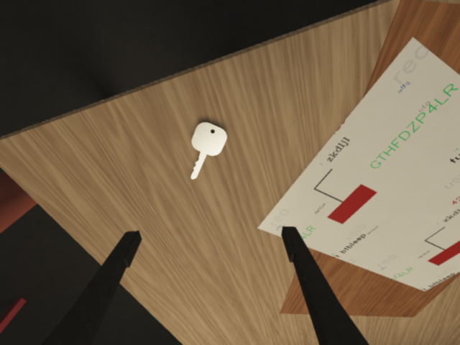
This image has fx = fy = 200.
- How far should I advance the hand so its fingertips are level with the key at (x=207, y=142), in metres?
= 0.088
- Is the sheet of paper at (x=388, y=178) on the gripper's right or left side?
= right
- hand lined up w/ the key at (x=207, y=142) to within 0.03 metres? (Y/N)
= Y.
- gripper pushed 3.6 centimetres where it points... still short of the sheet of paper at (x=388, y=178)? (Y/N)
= Y.
